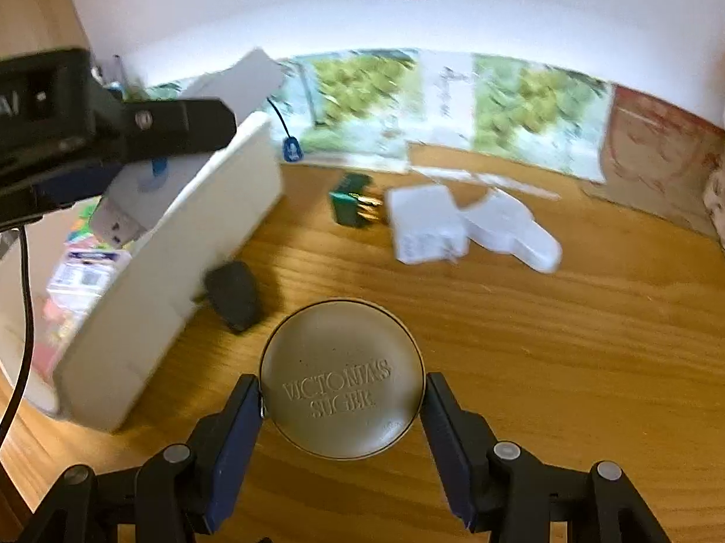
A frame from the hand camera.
Sweeping your eyes across from the left edge, would the black charger be seen after or before the midpoint?
=> before
Which way should I slide the picture under the crop box to centre the black charger, left or right?
=> right
